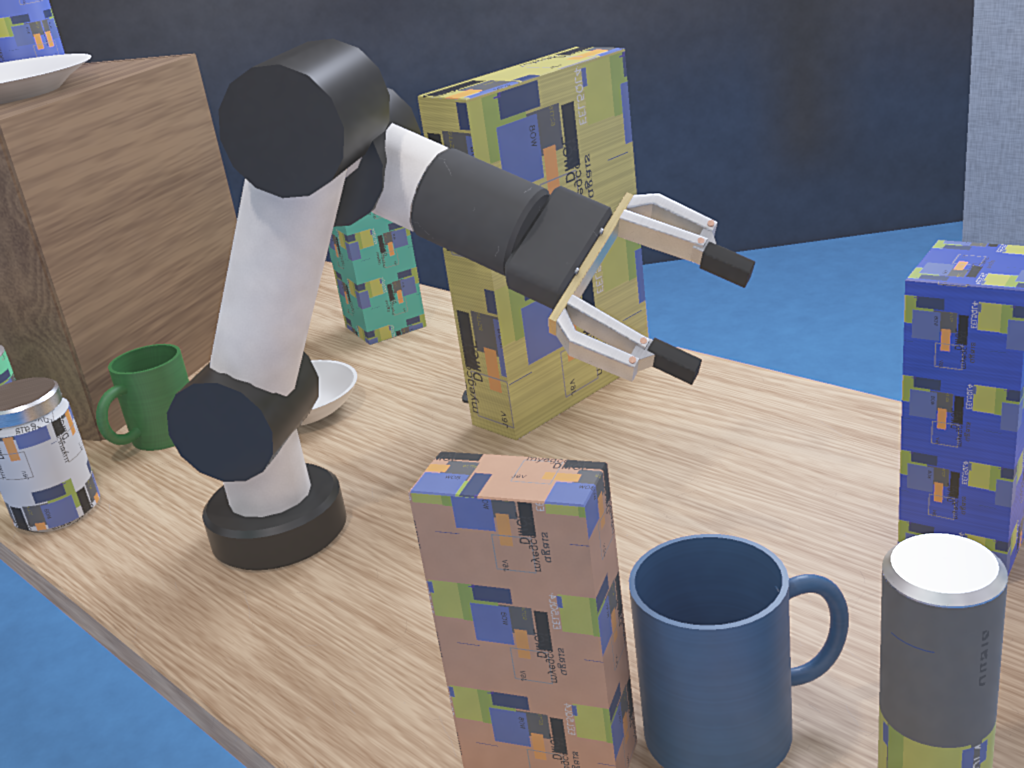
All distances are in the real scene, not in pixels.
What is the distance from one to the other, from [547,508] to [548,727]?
0.447 ft

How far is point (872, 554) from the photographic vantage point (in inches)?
28.28

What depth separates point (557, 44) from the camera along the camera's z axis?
310.6cm

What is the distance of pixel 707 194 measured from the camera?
130.42 inches

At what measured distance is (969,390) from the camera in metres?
0.631

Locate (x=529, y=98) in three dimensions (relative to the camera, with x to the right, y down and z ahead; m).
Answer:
(0.014, -0.223, 0.845)

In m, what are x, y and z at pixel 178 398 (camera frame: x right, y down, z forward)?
(-0.231, 0.010, 0.748)

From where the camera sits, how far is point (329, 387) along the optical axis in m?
1.053

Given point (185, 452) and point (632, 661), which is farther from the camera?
point (185, 452)

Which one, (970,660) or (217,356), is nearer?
(970,660)

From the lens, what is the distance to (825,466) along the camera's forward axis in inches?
32.41

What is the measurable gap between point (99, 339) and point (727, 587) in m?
0.680

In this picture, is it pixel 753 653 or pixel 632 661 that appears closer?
pixel 753 653

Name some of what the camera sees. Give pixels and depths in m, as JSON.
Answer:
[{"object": "can", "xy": [940, 653], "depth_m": 0.479}, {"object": "mug", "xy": [726, 667], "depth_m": 0.526}]

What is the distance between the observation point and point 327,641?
71.1cm

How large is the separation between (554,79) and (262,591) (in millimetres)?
453

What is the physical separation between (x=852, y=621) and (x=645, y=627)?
0.616ft

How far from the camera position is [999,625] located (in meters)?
0.480
